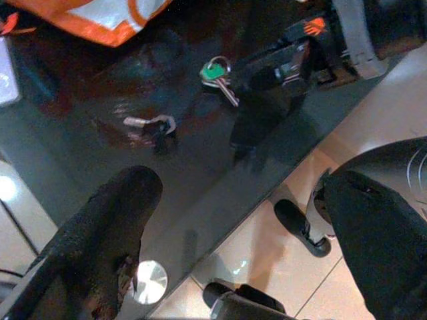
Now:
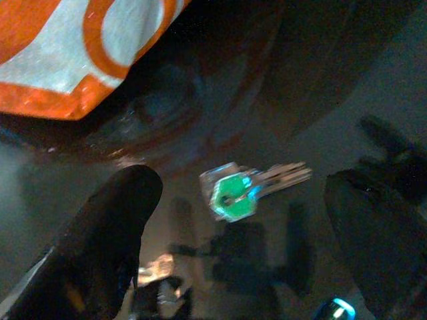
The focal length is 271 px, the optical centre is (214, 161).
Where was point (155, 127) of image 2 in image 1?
[157, 63]
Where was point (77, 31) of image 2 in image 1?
out of view
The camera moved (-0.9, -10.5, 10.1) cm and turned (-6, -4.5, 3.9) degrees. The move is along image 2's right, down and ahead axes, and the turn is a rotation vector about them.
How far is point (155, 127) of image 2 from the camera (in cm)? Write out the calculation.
In image 1: (157, 63)
Lens distortion: small
With the camera's turn undone = (157, 63) rotated by (6, 4.5, -3.9) degrees = (169, 35)
Shift in y = 35 - 127 = -92 px
Pixels from centre = 35 - 161 = -126 px
Depth = (focal length · move down - pixels from centre · move ahead) / shift = (271 · (-10.5) - (-126) · 10.1) / (-92) = (-2845.5 - (-1272.6)) / (-92) = -1572.9 / (-92) = 17.1 cm
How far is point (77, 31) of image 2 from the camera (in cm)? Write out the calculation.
In image 1: out of view, so can't triangulate
Depth ≈ 11.4 cm
